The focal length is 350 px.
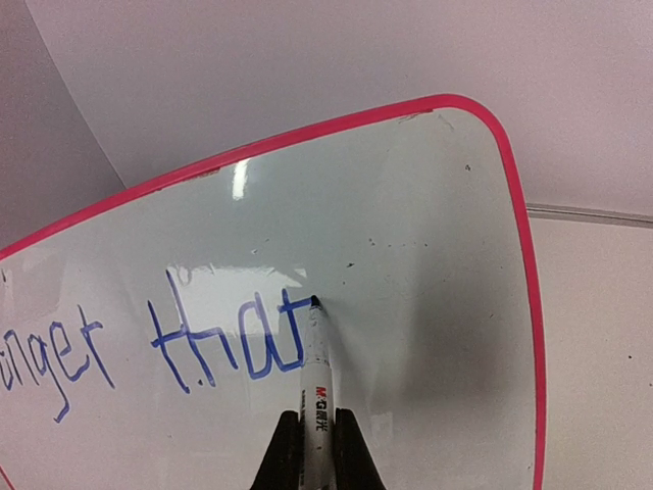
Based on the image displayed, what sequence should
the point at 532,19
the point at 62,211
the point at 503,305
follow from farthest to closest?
the point at 62,211
the point at 532,19
the point at 503,305

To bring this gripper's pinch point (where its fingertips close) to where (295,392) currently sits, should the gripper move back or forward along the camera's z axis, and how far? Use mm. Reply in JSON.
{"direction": "forward", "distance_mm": 51}

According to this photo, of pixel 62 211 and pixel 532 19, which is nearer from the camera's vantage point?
pixel 532 19

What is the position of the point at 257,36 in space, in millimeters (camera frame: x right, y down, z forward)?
(-82, -280, 410)

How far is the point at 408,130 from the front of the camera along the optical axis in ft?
0.42

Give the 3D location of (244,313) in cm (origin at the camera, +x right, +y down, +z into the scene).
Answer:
(-3.1, 2.8, 14.2)

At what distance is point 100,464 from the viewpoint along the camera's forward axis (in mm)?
160

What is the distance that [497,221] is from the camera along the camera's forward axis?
0.423 ft

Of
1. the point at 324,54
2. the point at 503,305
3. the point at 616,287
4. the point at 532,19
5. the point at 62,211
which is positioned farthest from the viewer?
the point at 62,211

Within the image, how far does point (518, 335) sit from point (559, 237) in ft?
1.05

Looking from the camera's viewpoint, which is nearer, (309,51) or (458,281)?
(458,281)

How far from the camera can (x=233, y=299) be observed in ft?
0.47

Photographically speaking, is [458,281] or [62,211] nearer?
[458,281]

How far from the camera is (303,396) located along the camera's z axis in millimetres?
97

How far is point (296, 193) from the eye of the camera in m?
0.14

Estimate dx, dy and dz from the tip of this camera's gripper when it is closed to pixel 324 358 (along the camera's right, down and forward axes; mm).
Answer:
(0, -14, 19)

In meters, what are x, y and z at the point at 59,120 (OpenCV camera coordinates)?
(-0.571, -0.274, 0.595)

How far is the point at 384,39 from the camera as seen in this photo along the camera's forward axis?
0.36 m

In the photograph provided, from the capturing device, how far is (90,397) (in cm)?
15.3

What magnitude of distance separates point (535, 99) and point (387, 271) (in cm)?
35.6

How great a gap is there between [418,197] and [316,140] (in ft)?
0.15

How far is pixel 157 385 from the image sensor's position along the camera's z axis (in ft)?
0.49

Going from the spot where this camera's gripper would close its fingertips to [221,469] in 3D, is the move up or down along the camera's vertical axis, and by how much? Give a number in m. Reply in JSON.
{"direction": "down", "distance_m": 0.064}

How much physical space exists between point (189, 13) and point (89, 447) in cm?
52.1

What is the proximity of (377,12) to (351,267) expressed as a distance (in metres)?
0.35

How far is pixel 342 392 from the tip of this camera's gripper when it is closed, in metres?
0.05

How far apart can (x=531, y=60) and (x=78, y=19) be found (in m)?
0.73
